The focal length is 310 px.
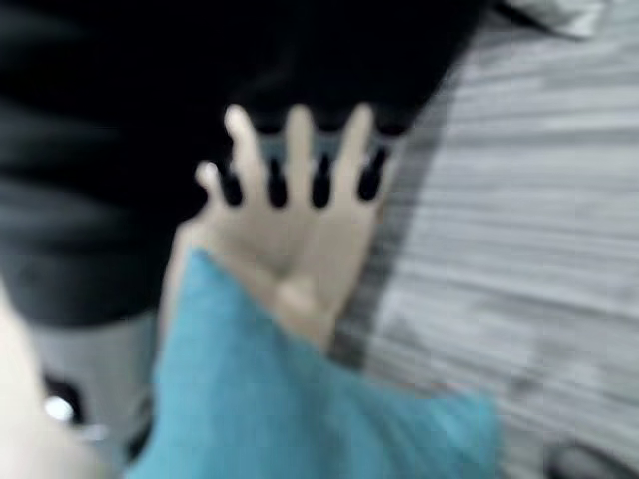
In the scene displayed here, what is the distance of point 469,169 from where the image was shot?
0.61 meters

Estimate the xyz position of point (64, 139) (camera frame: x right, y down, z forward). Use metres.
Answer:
(-0.055, -0.026, 0.072)

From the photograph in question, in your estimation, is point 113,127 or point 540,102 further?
point 540,102

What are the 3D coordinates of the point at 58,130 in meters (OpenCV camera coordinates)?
(-0.055, -0.028, 0.070)

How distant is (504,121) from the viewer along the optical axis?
0.61 m

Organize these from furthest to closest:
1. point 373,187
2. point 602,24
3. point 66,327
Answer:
point 602,24, point 373,187, point 66,327

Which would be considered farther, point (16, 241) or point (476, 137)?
point (476, 137)

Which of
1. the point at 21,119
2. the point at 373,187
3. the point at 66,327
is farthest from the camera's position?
the point at 373,187

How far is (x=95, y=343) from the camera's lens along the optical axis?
11.5cm

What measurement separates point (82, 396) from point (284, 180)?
12.2cm

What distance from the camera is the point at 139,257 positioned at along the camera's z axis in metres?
0.10

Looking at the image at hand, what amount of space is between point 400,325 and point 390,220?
22.8cm

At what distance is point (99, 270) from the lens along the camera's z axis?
0.329 ft

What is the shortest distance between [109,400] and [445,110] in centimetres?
80.2

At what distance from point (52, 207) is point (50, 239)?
0.01 metres

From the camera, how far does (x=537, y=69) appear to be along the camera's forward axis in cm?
62.1

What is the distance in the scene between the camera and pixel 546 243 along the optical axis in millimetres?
484

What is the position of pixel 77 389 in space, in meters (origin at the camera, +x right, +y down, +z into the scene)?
(-0.088, 0.052, 0.122)

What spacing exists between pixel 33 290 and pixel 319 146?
0.11m

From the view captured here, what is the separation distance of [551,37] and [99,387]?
0.92 m

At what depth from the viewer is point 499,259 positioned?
1.679ft

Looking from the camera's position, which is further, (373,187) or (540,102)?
(540,102)

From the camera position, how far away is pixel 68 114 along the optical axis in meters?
0.07
